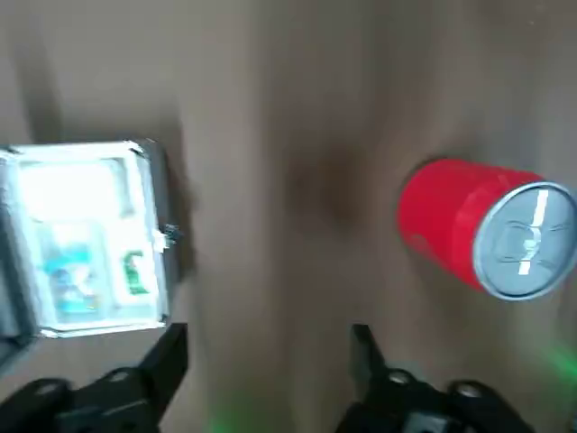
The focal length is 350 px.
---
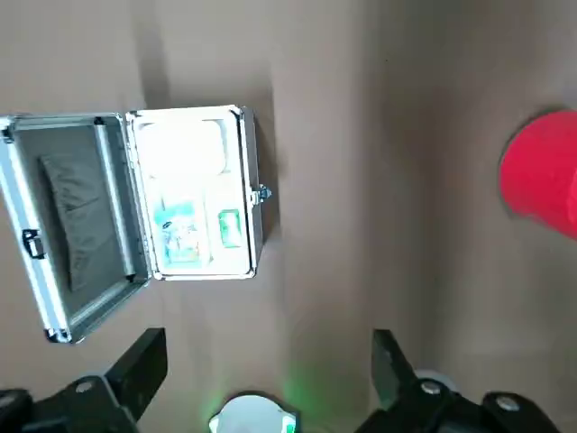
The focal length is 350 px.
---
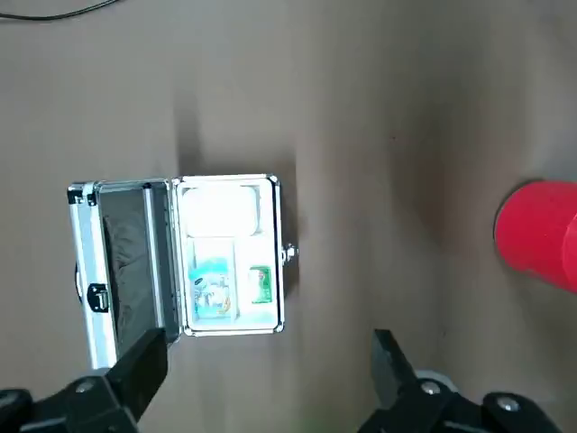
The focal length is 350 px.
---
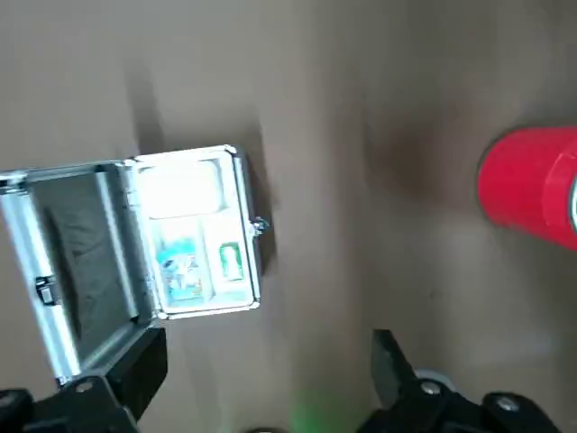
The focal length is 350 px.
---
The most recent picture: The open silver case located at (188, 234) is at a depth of 54 cm.
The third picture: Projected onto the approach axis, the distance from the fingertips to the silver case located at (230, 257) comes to 40 cm.
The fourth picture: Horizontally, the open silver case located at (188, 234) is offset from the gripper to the left.
